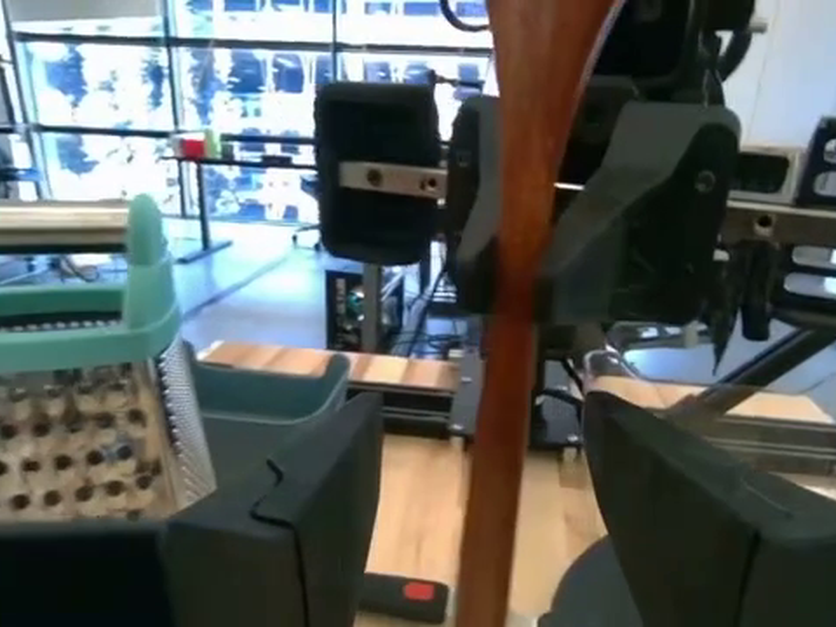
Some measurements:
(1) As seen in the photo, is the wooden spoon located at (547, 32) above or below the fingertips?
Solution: above
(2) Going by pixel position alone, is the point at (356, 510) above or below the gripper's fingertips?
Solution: below
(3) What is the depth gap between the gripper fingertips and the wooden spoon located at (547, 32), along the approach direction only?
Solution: 0.011 m
